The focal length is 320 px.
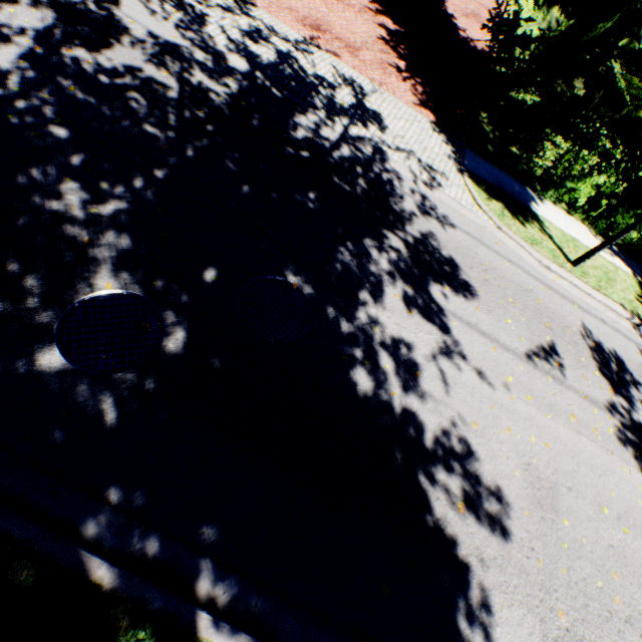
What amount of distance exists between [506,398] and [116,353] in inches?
240

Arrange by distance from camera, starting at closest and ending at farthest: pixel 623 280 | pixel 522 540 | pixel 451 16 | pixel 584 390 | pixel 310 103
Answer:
pixel 522 540 < pixel 584 390 < pixel 310 103 < pixel 623 280 < pixel 451 16

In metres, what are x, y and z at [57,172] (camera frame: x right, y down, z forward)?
(-3.89, -2.20, 4.75)

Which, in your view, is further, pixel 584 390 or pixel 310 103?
pixel 310 103

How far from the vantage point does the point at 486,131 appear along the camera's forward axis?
11094mm

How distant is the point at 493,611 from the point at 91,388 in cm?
550

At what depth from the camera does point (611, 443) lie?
607 cm

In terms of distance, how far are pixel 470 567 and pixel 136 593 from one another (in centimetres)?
386

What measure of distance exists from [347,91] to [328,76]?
706 mm

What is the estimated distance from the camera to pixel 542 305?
7488 millimetres

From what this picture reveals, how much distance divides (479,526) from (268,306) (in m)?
4.30

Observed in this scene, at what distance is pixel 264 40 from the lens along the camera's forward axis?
8734mm

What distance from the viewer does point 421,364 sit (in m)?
5.39

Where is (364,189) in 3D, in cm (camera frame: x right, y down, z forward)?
(97, -295, 717)

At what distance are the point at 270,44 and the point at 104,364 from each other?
953cm

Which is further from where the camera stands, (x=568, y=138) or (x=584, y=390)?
(x=568, y=138)

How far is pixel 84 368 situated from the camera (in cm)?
369

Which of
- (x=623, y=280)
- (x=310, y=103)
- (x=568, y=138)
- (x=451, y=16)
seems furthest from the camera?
(x=451, y=16)

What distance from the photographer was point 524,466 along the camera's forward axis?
16.9 feet

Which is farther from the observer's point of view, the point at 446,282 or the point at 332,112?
the point at 332,112

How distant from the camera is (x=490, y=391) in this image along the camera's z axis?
5.64 metres

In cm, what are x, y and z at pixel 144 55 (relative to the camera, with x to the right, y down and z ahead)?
(-369, -556, 673)

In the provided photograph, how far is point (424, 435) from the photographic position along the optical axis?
15.7ft
